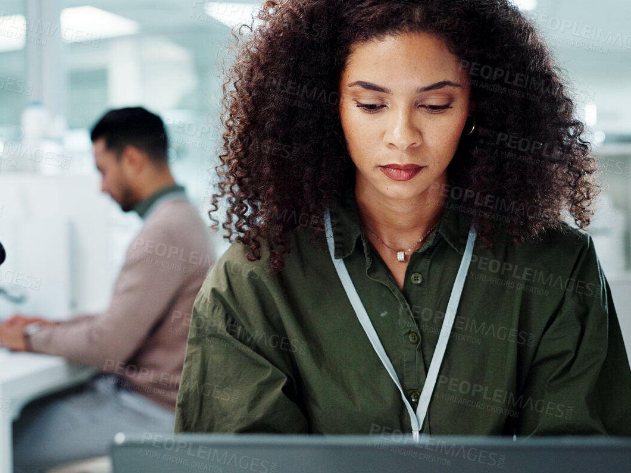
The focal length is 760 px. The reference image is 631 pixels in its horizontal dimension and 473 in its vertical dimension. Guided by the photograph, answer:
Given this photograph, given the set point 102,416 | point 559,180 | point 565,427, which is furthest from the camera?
point 102,416

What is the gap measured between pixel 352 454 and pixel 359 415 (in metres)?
0.56

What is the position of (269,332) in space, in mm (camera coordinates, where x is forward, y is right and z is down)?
(1128, -69, 144)

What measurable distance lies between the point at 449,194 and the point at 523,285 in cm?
20

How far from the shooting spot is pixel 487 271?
1175 millimetres

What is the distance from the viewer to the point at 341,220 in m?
1.19

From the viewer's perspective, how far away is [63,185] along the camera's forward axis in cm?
250

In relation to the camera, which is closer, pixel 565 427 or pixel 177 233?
pixel 565 427

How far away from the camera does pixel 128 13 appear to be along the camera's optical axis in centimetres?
317

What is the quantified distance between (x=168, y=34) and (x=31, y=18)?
0.57 m

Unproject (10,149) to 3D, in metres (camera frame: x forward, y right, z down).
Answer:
(2.61, -1.08, -0.31)

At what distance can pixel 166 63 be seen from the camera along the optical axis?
323 cm

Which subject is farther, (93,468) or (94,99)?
(94,99)

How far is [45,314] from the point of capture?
2431 millimetres

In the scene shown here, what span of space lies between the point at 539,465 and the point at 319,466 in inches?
6.3

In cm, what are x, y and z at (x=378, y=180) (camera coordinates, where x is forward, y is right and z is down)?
(109, 9, -8)

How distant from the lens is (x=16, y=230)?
94.3 inches

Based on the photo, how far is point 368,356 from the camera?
3.69ft

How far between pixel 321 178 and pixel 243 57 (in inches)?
10.0

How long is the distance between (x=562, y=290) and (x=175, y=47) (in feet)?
8.11

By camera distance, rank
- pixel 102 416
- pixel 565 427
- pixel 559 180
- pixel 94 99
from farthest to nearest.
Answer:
pixel 94 99
pixel 102 416
pixel 559 180
pixel 565 427

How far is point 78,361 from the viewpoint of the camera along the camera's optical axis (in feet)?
7.01

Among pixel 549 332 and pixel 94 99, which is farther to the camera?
pixel 94 99
